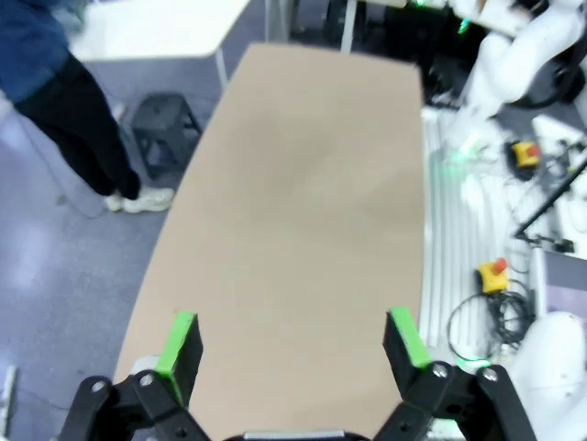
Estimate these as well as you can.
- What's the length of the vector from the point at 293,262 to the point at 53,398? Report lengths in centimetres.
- 167.1 centimetres.
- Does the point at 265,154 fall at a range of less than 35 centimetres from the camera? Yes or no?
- No.
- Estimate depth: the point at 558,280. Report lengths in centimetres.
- 75.3 centimetres.
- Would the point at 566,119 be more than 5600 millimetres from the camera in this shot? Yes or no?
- No.
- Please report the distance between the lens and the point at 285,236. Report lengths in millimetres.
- 734 millimetres.
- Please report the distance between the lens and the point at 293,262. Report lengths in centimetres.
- 70.7 centimetres.
